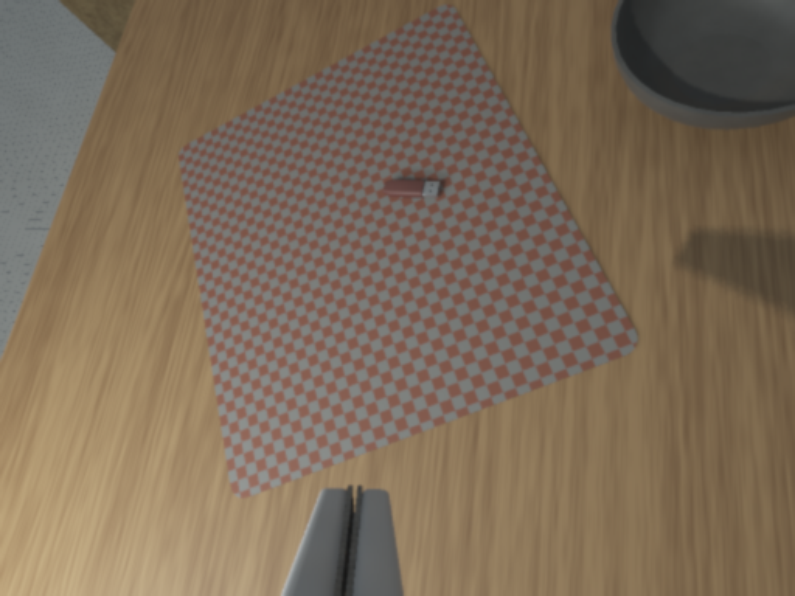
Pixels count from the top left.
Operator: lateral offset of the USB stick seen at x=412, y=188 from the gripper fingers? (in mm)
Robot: right 19 millimeters
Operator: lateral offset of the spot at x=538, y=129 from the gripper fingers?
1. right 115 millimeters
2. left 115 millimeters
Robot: 1
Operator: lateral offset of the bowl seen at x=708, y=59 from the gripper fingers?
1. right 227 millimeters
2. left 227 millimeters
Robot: 1
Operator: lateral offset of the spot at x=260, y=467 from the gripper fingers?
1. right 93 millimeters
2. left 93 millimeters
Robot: 2
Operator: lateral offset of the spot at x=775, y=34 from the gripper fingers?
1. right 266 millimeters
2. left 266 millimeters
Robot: 1
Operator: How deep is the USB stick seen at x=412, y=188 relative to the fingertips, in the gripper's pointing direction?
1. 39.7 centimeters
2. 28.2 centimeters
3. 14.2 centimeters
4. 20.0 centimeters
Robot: 2
